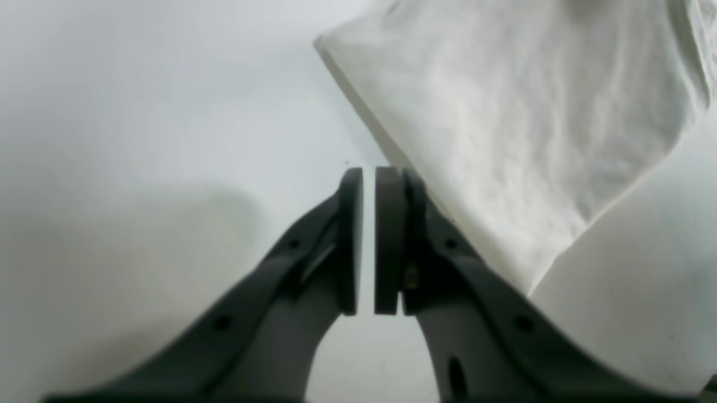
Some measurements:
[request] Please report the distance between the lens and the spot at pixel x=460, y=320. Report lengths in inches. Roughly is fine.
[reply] 3 inches
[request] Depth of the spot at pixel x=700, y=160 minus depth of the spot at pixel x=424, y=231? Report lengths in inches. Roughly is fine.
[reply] 6 inches
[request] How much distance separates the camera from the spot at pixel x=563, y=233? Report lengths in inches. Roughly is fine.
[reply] 8 inches
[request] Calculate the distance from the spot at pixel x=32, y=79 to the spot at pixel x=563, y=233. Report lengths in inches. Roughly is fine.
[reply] 13 inches
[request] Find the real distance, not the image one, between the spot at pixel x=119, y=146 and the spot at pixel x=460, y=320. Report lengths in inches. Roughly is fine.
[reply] 8 inches
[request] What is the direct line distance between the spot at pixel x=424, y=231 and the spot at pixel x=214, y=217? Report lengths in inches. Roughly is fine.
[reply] 6 inches
